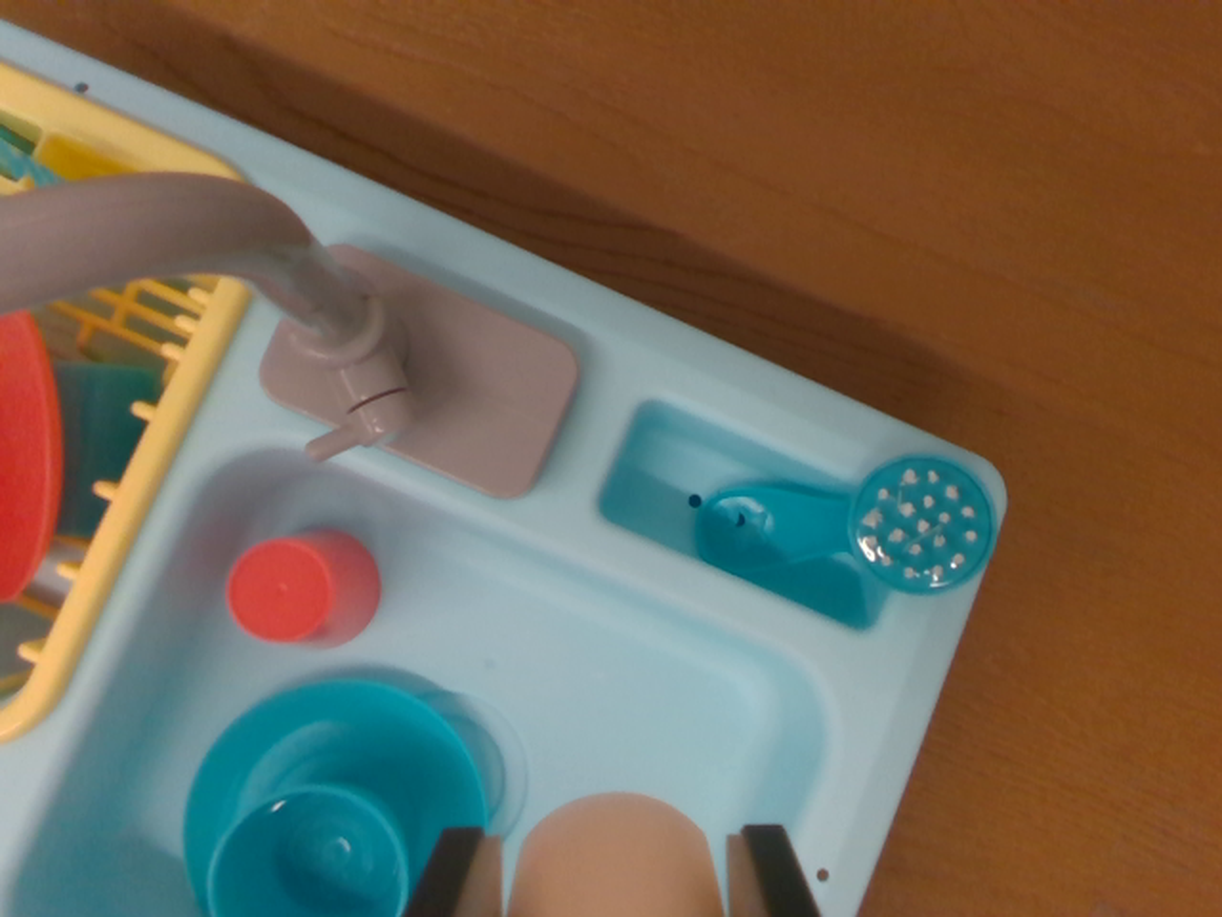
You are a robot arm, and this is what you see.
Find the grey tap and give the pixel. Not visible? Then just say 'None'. [344, 354]
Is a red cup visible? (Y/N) Y.
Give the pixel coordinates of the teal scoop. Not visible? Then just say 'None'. [841, 526]
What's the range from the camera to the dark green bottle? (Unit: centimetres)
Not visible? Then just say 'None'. None
